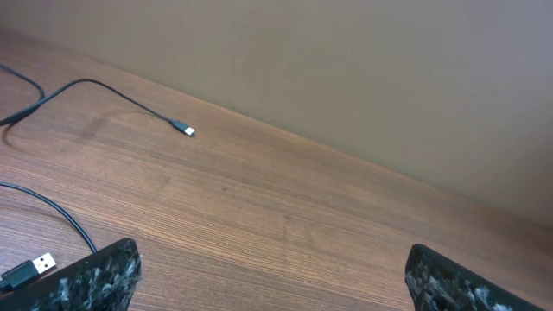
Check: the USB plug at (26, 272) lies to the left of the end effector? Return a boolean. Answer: true
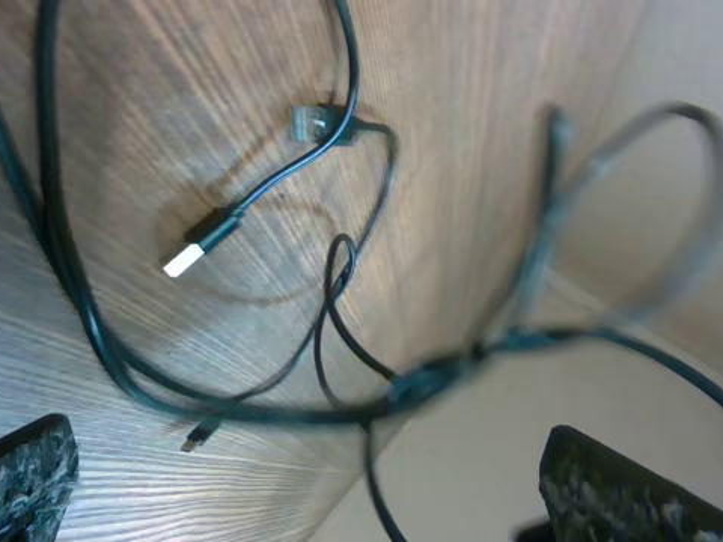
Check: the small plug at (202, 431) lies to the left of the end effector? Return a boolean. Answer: true
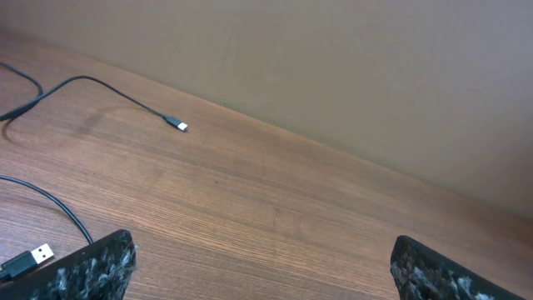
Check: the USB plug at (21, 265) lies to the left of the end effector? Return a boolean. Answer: true
